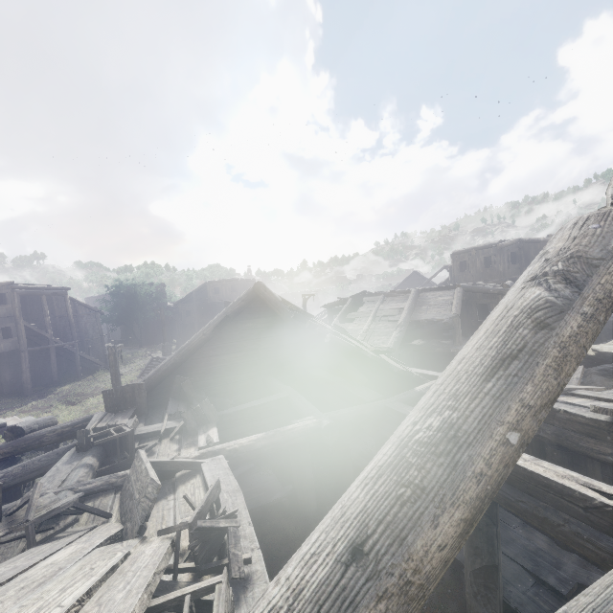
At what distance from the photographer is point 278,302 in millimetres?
9750

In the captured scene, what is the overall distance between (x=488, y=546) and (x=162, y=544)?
16.9ft

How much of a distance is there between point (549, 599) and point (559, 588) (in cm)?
26

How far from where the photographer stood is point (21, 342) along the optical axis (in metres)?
26.2

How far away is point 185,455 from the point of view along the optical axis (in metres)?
5.38

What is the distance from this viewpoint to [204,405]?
22.9ft

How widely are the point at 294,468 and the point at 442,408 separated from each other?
8.11 metres

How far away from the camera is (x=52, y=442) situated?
8102 mm

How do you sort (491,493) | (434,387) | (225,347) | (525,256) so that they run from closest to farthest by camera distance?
1. (491,493)
2. (434,387)
3. (225,347)
4. (525,256)

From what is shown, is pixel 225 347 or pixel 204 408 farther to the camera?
pixel 225 347

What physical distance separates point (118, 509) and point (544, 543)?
822cm

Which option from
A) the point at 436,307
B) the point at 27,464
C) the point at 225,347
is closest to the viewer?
the point at 27,464

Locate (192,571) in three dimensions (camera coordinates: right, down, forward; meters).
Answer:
(-1.10, 2.54, 2.94)

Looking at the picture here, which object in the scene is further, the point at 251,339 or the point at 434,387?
the point at 251,339

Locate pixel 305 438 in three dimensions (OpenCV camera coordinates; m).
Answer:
(-0.03, 2.61, 6.08)

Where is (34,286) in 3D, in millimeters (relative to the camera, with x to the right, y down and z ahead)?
(-23810, -1722, 26875)

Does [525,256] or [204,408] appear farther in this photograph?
[525,256]

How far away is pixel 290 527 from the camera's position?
782cm

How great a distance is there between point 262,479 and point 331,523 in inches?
383

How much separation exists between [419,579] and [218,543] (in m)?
2.98

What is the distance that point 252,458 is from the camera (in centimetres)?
570

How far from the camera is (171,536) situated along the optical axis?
10.0 ft

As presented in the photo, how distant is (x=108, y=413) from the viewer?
8.08 meters
